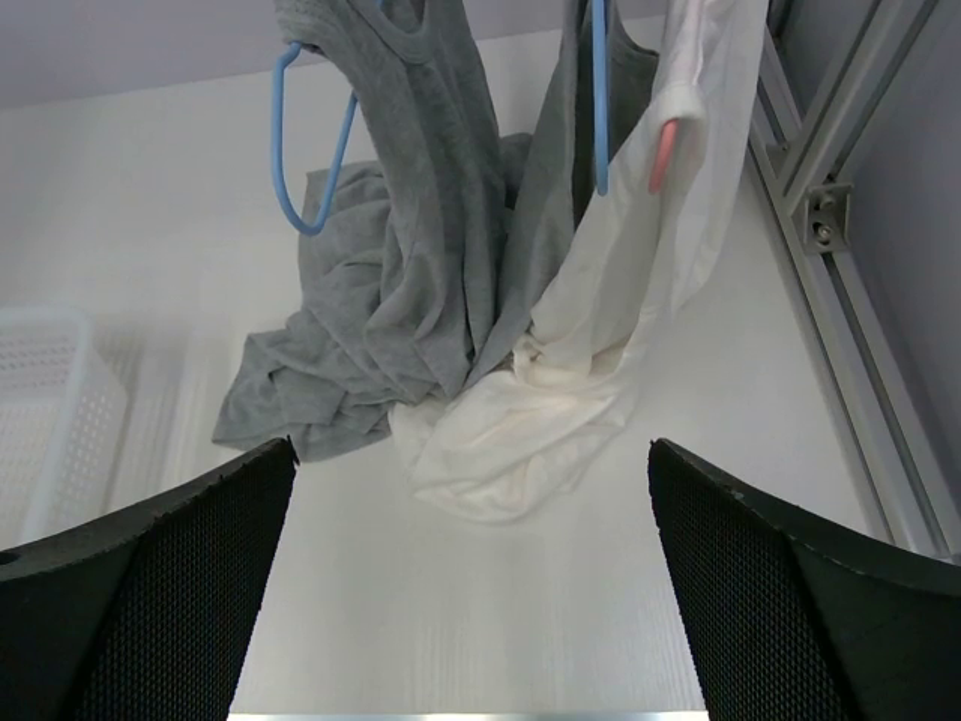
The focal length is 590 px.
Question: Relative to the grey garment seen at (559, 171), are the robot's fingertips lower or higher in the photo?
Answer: lower

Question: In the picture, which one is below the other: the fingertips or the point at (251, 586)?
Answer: the point at (251, 586)

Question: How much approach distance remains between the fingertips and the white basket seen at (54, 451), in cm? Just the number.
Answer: 14.6

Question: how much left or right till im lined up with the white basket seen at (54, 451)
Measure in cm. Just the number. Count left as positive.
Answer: 30.7

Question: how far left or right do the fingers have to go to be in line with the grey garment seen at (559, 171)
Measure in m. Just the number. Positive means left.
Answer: -0.049

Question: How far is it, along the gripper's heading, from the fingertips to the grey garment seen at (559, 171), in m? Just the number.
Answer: 0.215

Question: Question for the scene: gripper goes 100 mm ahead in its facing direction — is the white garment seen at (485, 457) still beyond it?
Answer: yes

